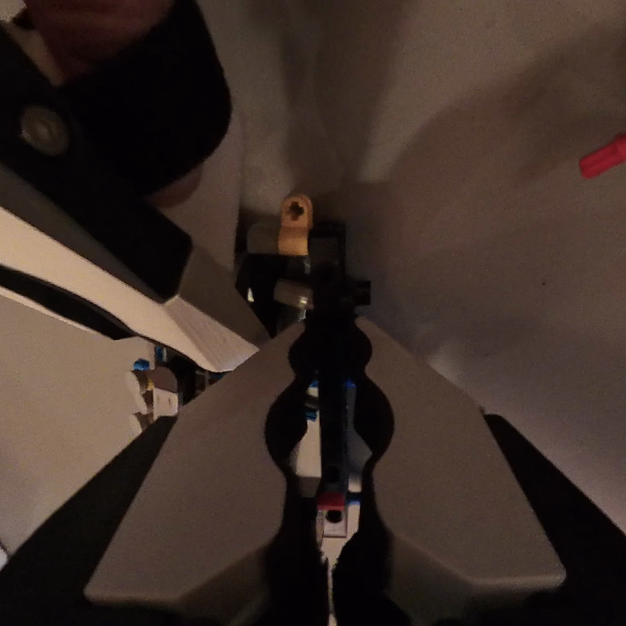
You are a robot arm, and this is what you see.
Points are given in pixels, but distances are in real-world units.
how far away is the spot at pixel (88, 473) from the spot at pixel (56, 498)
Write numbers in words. Thirty-seven millimetres.
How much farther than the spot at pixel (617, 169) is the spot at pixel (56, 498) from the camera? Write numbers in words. One hundred thirty-six millimetres.
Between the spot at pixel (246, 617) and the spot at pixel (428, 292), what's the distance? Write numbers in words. One hundred seven millimetres.
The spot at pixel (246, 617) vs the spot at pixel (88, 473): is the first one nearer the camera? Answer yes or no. Yes.
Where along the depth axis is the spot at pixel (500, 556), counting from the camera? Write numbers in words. Sixty-four millimetres.
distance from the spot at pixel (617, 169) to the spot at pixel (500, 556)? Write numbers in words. One hundred three millimetres.
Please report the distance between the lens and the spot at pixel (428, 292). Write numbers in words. One hundred forty-nine millimetres.
